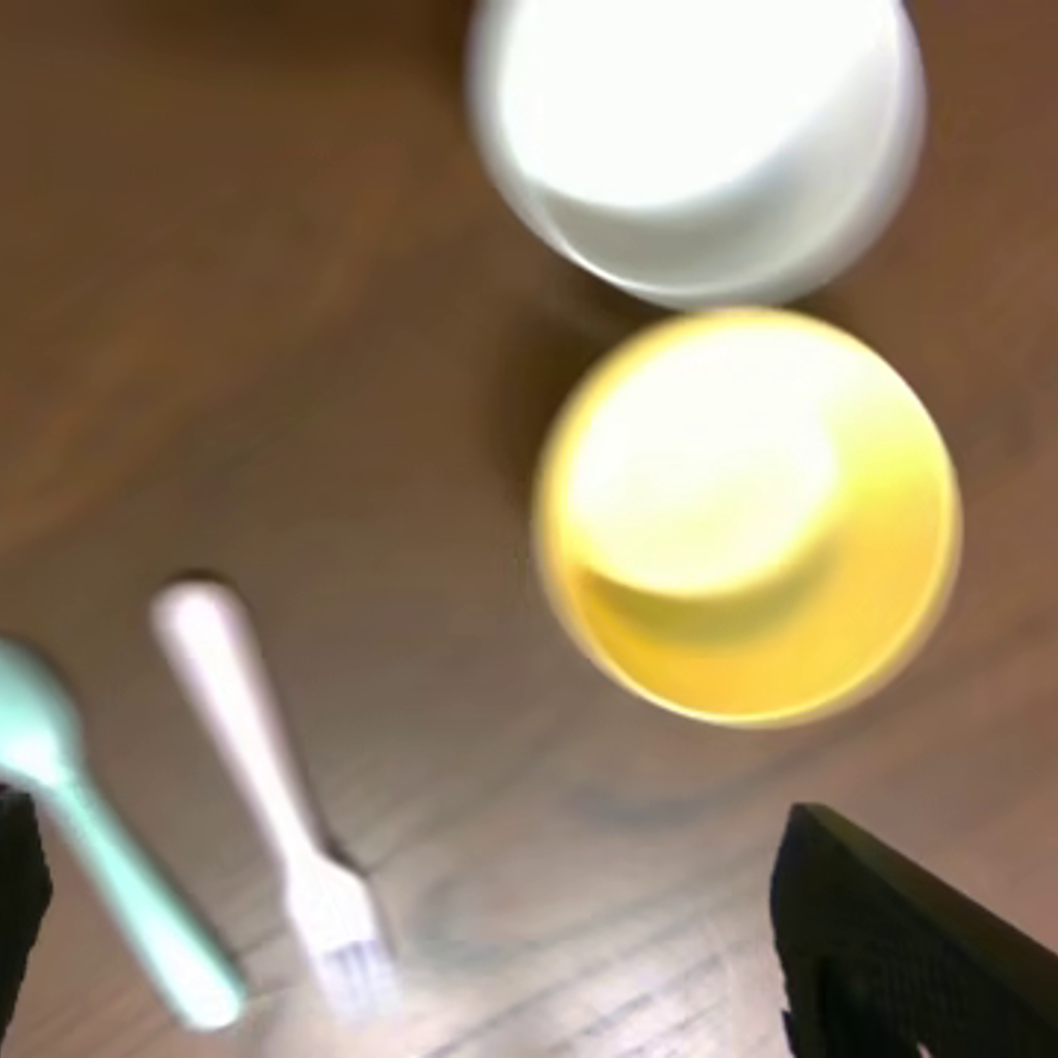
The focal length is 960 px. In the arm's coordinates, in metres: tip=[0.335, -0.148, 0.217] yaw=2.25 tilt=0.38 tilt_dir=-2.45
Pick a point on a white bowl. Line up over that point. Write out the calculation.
White bowl: pixel (700, 127)
Spot straight below the gripper: (400, 598)
Offset right in the image ≈ 0.095 m
Offset up in the image ≈ 0.155 m
Image right, in the arm's axes = (cos(yaw), sin(yaw)) = (cos(2.25), sin(2.25)) = (-0.628, 0.778)
Image up, in the arm's axes = (-sin(yaw), cos(yaw)) = (-0.778, -0.628)
Move = offset right * image right + offset up * image up = 0.095 * (-0.628, 0.778) + 0.155 * (-0.778, -0.628) = (-0.180, -0.023) m
New position = tip + move = (0.335, -0.148) + (-0.180, -0.023) = (0.155, -0.171) m
Distance to move = sqrt((-0.180)^2 + (-0.023)^2) = 0.181 m
Lined up already (within 0.02 m)? 0.181 >= 0.02, so no
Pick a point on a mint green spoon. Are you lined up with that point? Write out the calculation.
Mint green spoon: pixel (13, 733)
Spot straight below the gripper: (400, 598)
Offset right in the image ≈ -0.130 m
Offset up in the image ≈ -0.047 m
Image right, in the arm's axes = (cos(yaw), sin(yaw)) = (cos(2.25), sin(2.25)) = (-0.628, 0.778)
Image up, in the arm's axes = (-sin(yaw), cos(yaw)) = (-0.778, -0.628)
Move = offset right * image right + offset up * image up = -0.130 * (-0.628, 0.778) + (-0.047) * (-0.778, -0.628) = (0.118, -0.072) m
New position = tip + move = (0.335, -0.148) + (0.118, -0.072) = (0.453, -0.220) m
Distance to move = sqrt(0.118^2 + (-0.072)^2) = 0.138 m
Lined up (within 0.02 m)? 0.138 >= 0.02, so no
